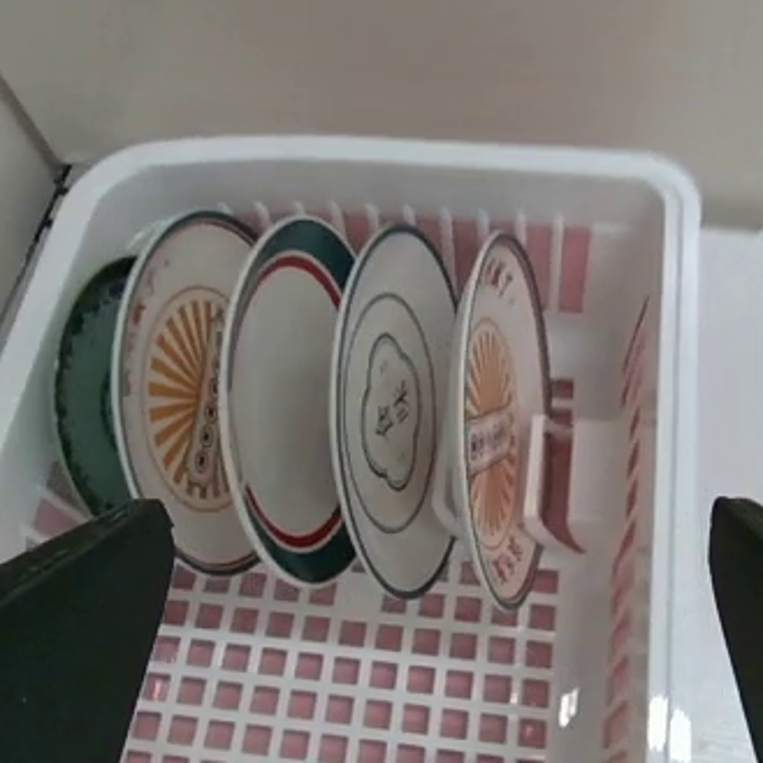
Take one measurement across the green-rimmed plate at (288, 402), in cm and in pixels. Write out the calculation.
Physical size ≈ 16.1 cm
Edge pixels: (286, 219), (286, 576)
Apparent size = 576 - 219 = 357 px
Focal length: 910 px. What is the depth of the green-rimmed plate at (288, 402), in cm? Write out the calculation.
Distance from the camera = focal length * physical size / apparent size = 910 * 16.1 / 357 = 41.0 cm
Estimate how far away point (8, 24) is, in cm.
56.4
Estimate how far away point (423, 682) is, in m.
0.468
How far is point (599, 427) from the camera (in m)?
0.479
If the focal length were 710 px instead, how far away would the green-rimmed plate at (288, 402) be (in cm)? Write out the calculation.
Distance from the camera = focal length * physical size / apparent size = 710 * 16.1 / 357 = 32.0 cm
